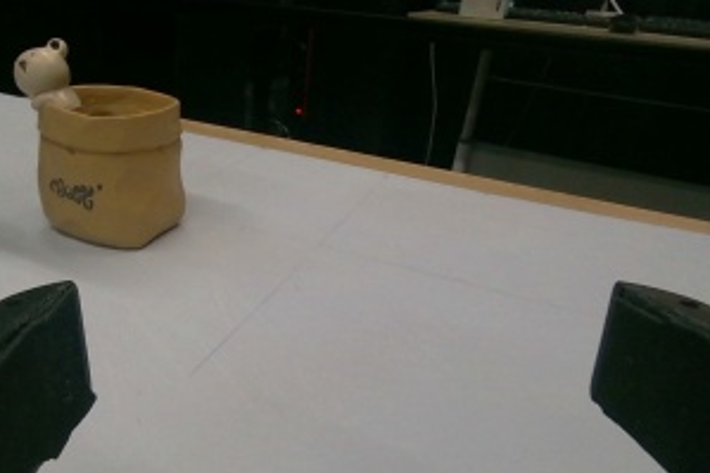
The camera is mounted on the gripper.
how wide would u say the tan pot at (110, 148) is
Approximately 7.8 centimeters.
